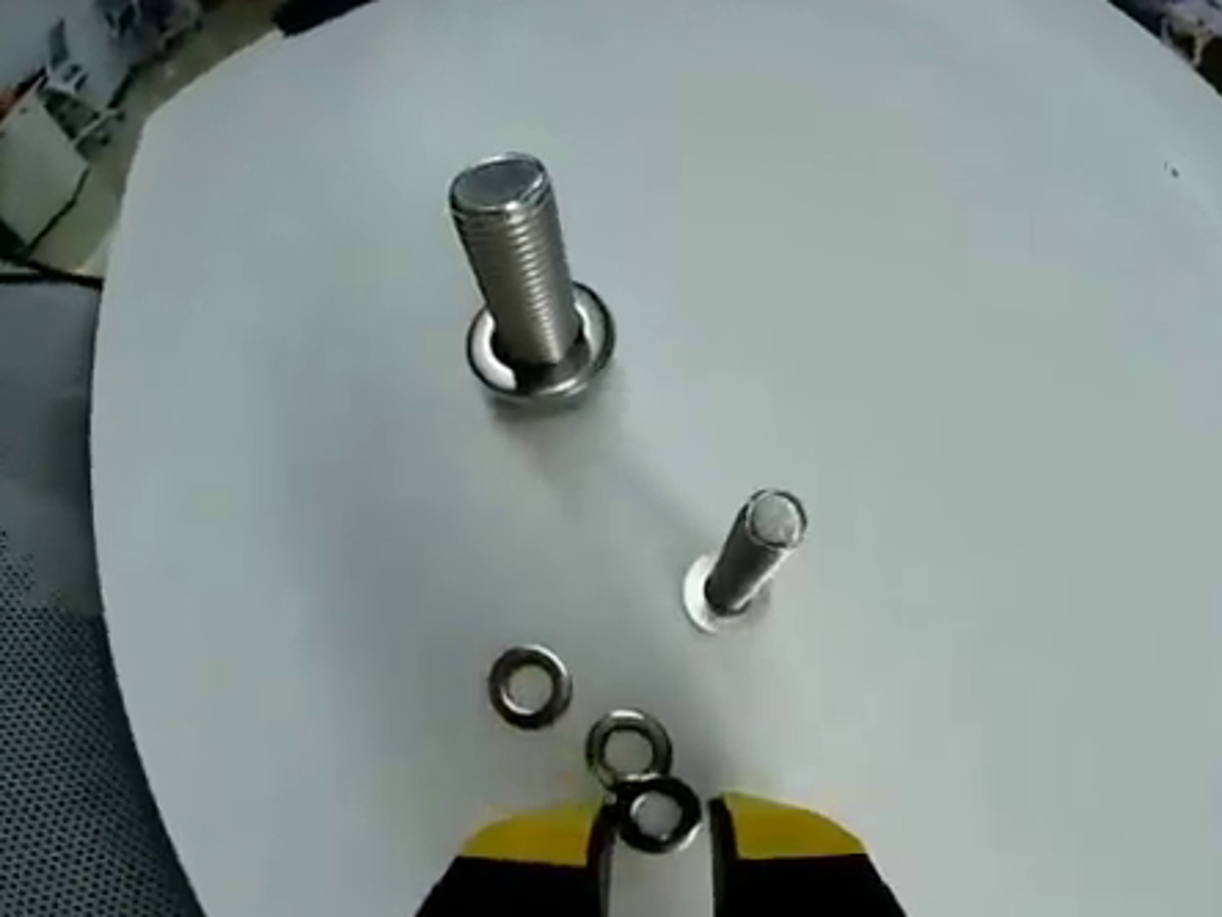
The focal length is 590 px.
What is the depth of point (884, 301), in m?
0.154
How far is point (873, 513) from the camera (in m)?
0.137
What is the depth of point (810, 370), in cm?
14.7
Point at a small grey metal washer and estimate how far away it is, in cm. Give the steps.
Position in the image: (524, 656)
Endpoints: (488, 687), (571, 687)
Apparent span = 571 − 488 = 83 px
Actual span ≈ 1.9 cm
Distance = focal length × actual span / apparent span = 590 × 1.9 / 83 = 13.5 cm
